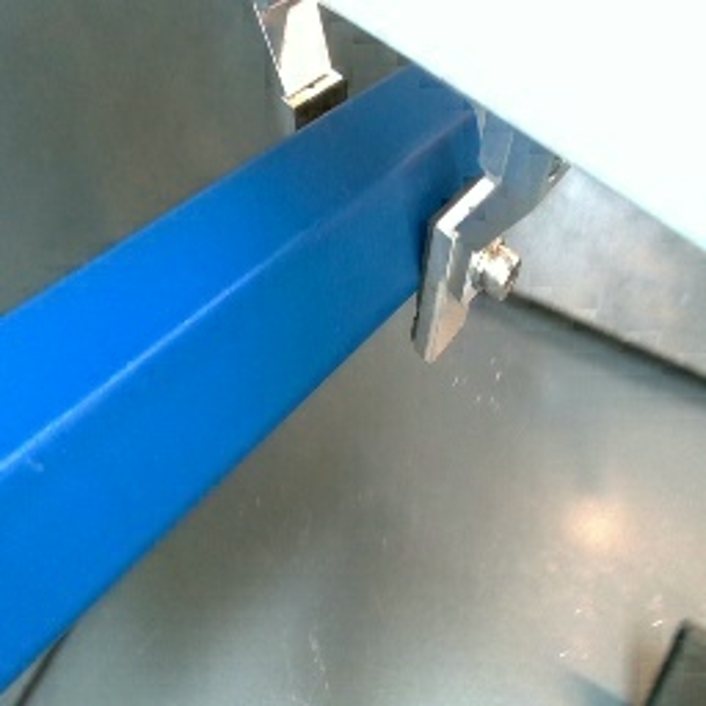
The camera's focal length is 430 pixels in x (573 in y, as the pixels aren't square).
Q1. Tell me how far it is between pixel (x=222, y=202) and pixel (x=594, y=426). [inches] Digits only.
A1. 8.0

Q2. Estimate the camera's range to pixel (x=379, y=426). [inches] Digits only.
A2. 8.6

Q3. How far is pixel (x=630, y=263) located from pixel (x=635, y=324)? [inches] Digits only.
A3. 1.0

